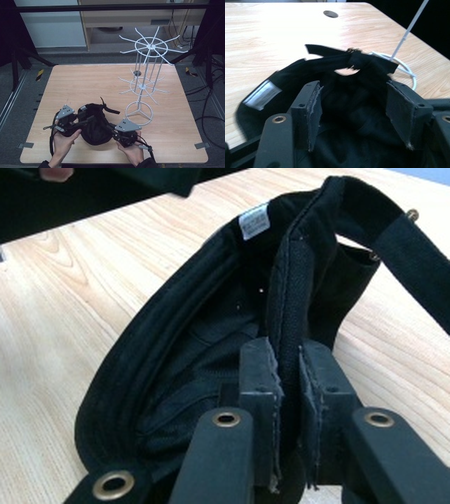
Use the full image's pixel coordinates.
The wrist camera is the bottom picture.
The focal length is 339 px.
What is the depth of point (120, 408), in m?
0.179
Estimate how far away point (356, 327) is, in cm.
25.9
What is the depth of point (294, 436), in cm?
9.3
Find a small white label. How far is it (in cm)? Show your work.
Pixel: (255, 222)
Edges: (241, 229), (268, 215)
Size in pixels = √((268 - 241)² + (229 - 215)²) = 30 px
Real size ≈ 2.0 cm
Distance = focal length · real size / size in pixels = 339 · 2.0 / 30 = 22.6 cm
